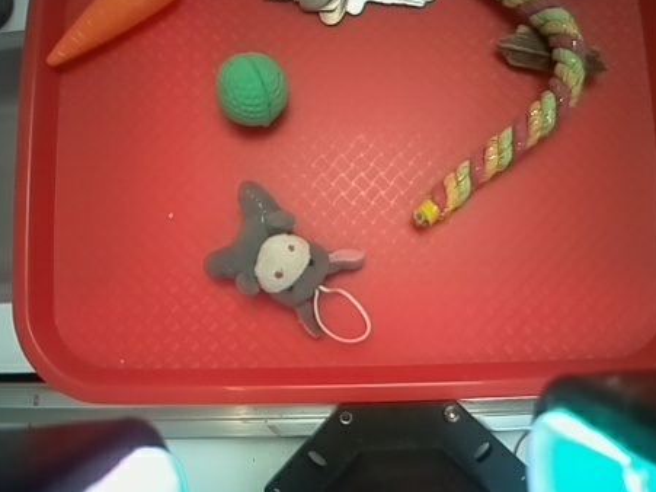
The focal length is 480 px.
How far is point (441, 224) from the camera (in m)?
0.275
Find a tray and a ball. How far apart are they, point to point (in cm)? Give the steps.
Tray: pixel (618, 316), depth ≈ 27.4 cm
Ball: pixel (250, 88), depth ≈ 25.1 cm
Difference in the image plane ≈ 24.1 cm
Depth difference = 27.4 − 25.1 = 2.3 cm
Distance = √(difference in the image plane² + depth difference²) = √(24.1² + 2.3²) = 24.2 cm
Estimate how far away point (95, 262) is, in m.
0.272
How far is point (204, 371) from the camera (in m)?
0.266
